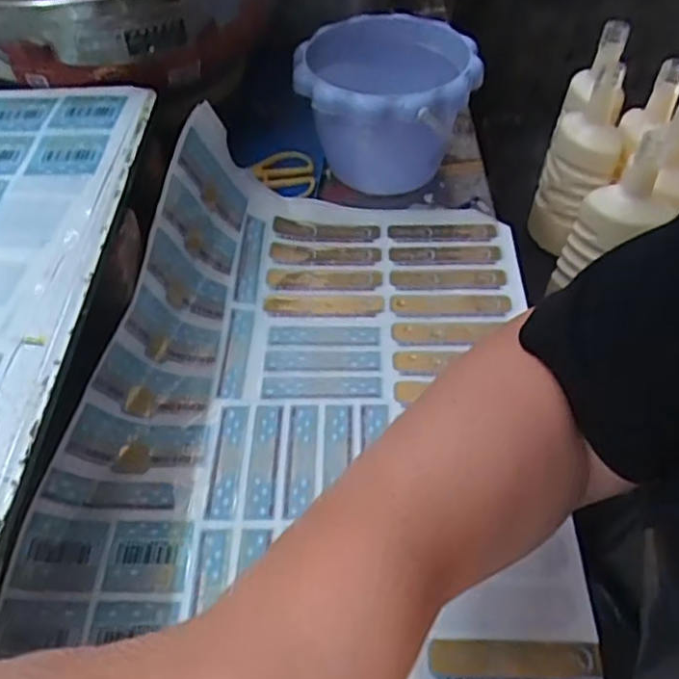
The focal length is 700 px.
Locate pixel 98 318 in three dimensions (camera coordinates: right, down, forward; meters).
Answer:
(-0.148, -0.013, 0.431)

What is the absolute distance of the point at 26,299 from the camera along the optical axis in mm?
378

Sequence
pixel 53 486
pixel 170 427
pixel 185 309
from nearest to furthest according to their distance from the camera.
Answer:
1. pixel 53 486
2. pixel 170 427
3. pixel 185 309

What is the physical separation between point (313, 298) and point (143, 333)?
140mm

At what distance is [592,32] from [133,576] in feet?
3.827

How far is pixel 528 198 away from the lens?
1103 mm

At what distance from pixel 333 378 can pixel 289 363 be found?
0.114ft

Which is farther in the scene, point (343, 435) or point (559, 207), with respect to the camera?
point (559, 207)

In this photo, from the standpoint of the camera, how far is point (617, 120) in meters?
0.880

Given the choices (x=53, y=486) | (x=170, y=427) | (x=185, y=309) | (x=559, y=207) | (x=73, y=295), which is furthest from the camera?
(x=559, y=207)

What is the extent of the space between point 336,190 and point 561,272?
341mm

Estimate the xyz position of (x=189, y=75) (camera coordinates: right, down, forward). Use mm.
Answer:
(-117, -205, 539)

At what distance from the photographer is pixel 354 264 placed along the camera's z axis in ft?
1.903

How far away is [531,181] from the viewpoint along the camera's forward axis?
1104 mm

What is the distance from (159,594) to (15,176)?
27.4 centimetres

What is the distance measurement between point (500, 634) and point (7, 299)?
324 mm

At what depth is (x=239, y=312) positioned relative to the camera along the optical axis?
21.40 inches

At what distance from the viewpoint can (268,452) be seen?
46.0 centimetres

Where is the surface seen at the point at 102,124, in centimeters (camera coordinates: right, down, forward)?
(-16.3, -14.8, 47.9)

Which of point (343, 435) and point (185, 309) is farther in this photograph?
point (185, 309)

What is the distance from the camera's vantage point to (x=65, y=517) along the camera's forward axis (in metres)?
0.425

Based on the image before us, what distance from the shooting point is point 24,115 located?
1.607 ft
